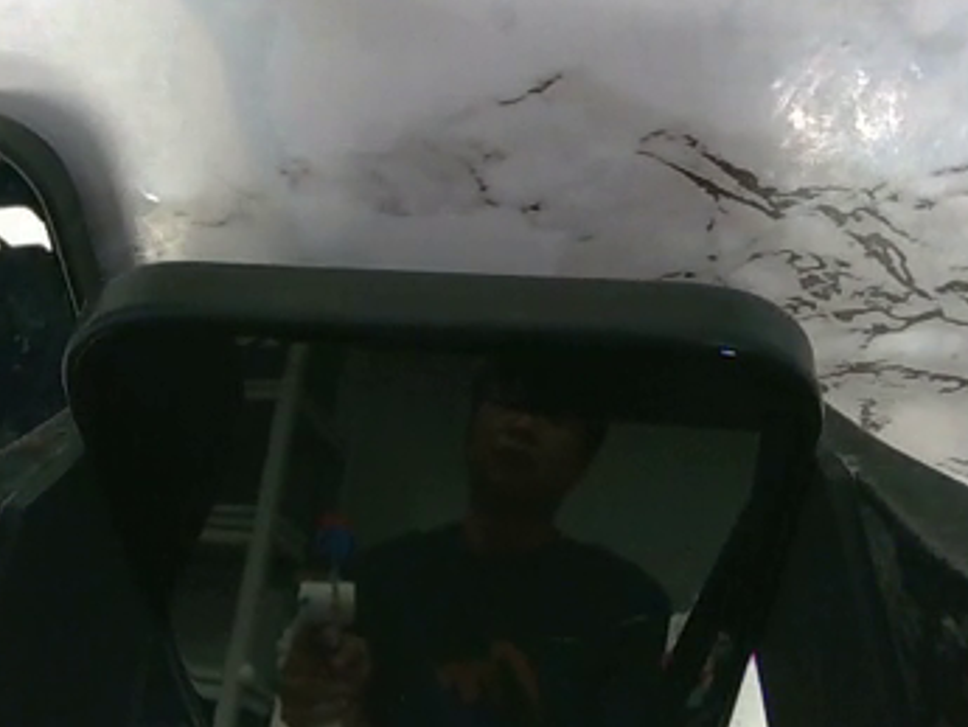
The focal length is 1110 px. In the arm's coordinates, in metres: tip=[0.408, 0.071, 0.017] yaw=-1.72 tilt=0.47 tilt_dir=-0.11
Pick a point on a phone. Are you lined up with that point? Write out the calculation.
Phone: pixel (469, 602)
Where the gripper would land: (456, 384)
Gap right in the image ≈ 0.003 m
Gap up in the image ≈ -0.011 m
Image right, in the arm's axes = (cos(yaw), sin(yaw)) = (cos(-1.72), sin(-1.72)) = (-0.149, -0.989)
Image up, in the arm's axes = (-sin(yaw), cos(yaw)) = (0.989, -0.149)
Move = gap right * image right + gap up * image up = 0.003 * (-0.149, -0.989) + (-0.011) * (0.989, -0.149) = (-0.011, -0.001) m
Goal = tip + move = (0.408, 0.071) + (-0.011, -0.001) = (0.397, 0.070) m
Distance to move = sqrt((-0.011)^2 + (-0.001)^2) = 0.011 m
Lined up (within 0.02 m)? 0.011 < 0.02, so yes
